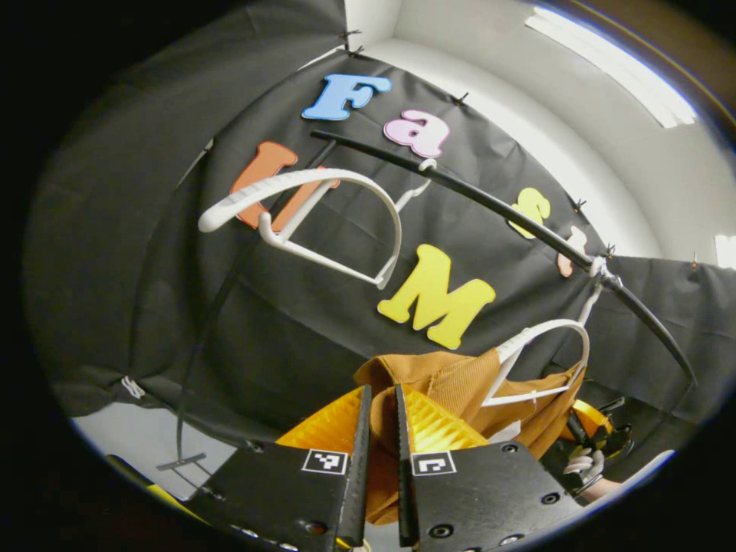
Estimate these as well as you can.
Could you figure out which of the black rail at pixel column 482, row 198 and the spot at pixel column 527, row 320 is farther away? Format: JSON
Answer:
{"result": "spot at pixel column 527, row 320"}
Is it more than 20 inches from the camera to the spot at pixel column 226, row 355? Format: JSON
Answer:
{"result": true}
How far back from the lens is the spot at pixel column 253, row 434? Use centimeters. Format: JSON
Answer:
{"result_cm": 77.4}
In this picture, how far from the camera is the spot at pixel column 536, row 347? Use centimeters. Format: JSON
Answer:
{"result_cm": 75.1}
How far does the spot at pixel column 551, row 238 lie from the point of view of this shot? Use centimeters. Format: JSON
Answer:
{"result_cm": 20.5}
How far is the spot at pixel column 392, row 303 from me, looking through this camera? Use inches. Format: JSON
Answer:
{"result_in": 26.8}
